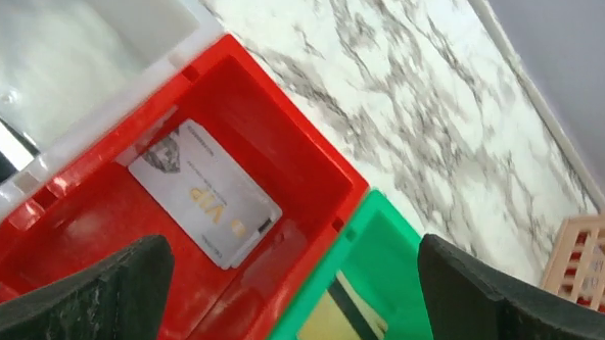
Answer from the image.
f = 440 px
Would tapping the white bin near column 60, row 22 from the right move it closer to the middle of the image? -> no
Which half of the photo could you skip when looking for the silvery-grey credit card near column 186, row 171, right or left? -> right
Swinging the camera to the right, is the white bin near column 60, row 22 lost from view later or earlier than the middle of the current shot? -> earlier
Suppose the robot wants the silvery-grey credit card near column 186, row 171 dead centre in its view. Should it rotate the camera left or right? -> left
